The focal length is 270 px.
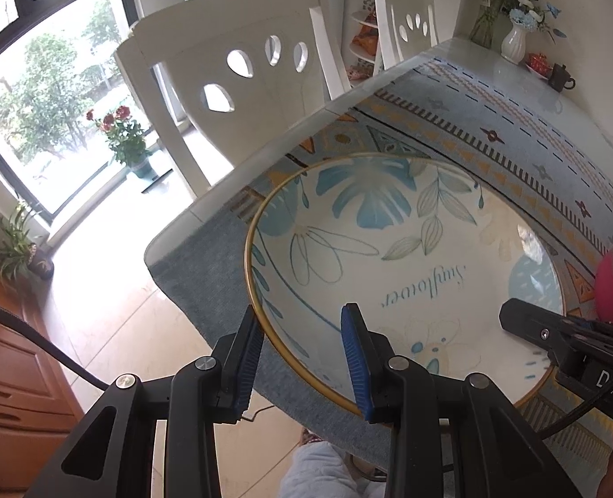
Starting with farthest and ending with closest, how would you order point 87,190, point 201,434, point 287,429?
point 87,190 → point 287,429 → point 201,434

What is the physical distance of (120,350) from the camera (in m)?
0.830

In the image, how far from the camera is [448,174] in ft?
0.625

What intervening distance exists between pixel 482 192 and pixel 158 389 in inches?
9.12

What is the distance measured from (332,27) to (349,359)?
497 millimetres

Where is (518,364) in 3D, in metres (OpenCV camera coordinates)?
(0.119, 0.066, 0.108)

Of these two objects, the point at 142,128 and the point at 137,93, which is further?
the point at 142,128

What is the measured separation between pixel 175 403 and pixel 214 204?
0.206 metres

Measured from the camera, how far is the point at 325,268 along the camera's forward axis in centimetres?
16.0

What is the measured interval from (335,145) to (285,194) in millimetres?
143

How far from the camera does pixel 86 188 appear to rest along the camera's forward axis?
3.871 feet

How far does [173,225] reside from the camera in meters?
0.228

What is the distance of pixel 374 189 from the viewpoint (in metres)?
0.191

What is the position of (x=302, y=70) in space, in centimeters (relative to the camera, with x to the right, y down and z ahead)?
(-0.5, -28.3, 36.8)

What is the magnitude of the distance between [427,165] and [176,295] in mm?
222

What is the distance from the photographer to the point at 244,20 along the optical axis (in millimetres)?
251

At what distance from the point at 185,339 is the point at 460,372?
3.071 feet

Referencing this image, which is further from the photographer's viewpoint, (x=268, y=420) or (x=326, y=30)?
(x=268, y=420)

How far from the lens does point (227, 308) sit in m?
0.191

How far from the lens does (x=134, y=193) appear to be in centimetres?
122.1

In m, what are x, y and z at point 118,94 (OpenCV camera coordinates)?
(-0.856, -0.698, 0.874)

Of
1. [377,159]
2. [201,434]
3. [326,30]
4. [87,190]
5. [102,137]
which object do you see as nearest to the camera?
[201,434]
